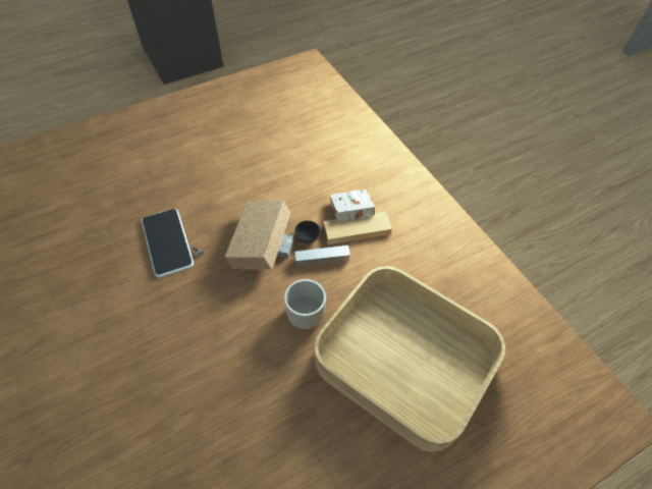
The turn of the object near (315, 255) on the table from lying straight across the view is 8 deg.
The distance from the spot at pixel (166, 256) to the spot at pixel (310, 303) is 297 mm.
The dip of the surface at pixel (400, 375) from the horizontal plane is 0 deg.
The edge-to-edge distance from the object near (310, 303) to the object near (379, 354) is 23 mm.
